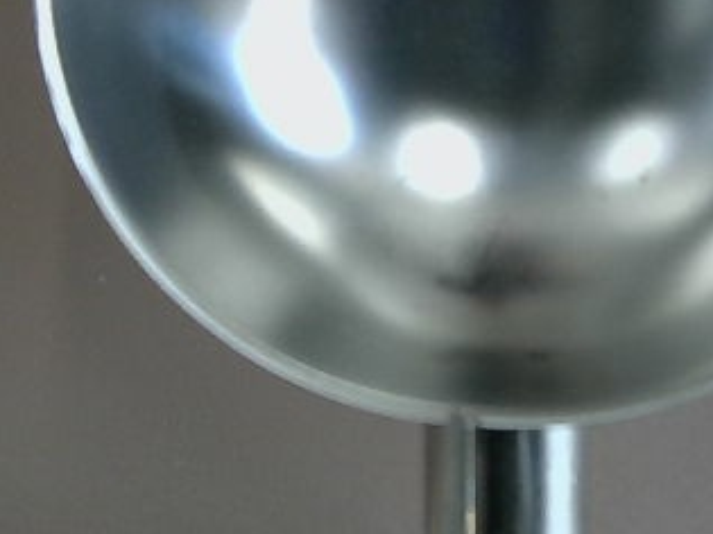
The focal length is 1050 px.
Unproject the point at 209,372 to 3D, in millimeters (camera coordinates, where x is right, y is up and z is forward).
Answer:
(-29, -21, 212)

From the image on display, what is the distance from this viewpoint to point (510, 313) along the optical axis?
123 mm

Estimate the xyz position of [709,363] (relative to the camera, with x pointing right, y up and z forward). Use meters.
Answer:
(0.042, -0.011, 0.124)

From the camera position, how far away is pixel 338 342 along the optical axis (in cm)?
12.0

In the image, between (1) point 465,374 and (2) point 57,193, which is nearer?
(1) point 465,374

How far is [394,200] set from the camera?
0.413 feet

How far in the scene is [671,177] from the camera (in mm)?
125

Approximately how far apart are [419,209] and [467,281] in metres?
0.01

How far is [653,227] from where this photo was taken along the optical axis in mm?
125

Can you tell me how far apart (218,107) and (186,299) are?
2.3 centimetres

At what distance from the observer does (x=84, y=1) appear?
0.12 meters

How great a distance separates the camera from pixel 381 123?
0.416 feet

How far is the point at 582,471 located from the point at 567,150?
0.126 ft

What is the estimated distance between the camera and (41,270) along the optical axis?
0.21m

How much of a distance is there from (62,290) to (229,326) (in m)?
0.10

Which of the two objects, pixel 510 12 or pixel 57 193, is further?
pixel 57 193

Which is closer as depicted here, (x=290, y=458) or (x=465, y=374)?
(x=465, y=374)

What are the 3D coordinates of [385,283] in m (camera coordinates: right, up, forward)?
(0.003, -0.002, 0.123)

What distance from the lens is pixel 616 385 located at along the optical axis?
0.12 meters

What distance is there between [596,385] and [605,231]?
0.062 feet
